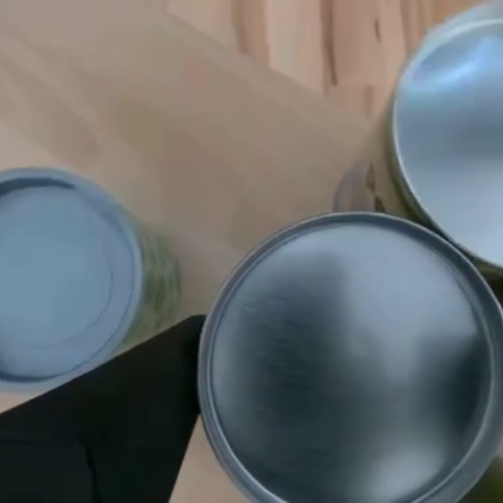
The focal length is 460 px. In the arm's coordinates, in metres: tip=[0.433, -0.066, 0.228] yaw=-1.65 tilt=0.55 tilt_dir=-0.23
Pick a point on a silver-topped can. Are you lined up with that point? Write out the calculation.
Silver-topped can: at (355, 356)
Where the gripper would land: (358, 331)
Error right in the image ≈ -0.003 m
Error up in the image ≈ -0.005 m
Image right, in the arm's axes = (cos(yaw), sin(yaw)) = (cos(-1.65), sin(-1.65)) = (-0.079, -0.997)
Image up, in the arm's axes = (-sin(yaw), cos(yaw)) = (0.997, -0.079)
Move = error right × image right + error up × image up = -0.003 × (-0.079, -0.997) + (-0.005) × (0.997, -0.079) = (-0.005, 0.003) m
New position = tip + move = (0.433, -0.066) + (-0.005, 0.003) = (0.428, -0.063) m
Length of the move = √((-0.005)² + 0.003²) = 0.006 m
Lined up (within 0.02 m)? 0.006 < 0.02, so yes
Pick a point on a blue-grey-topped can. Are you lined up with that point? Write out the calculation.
Blue-grey-topped can: at (24, 277)
Where the gripper would land: (358, 331)
Error right in the image ≈ -0.096 m
Error up in the image ≈ 0.016 m
Image right, in the arm's axes = (cos(yaw), sin(yaw)) = (cos(-1.65), sin(-1.65)) = (-0.079, -0.997)
Image up, in the arm's axes = (-sin(yaw), cos(yaw)) = (0.997, -0.079)
Move = error right × image right + error up × image up = -0.096 × (-0.079, -0.997) + 0.016 × (0.997, -0.079) = (0.024, 0.094) m
New position = tip + move = (0.433, -0.066) + (0.024, 0.094) = (0.457, 0.028) m
Length of the move = √(0.024² + 0.094²) = 0.097 m
Lined up (within 0.02 m)? 0.097 ≥ 0.02, so no
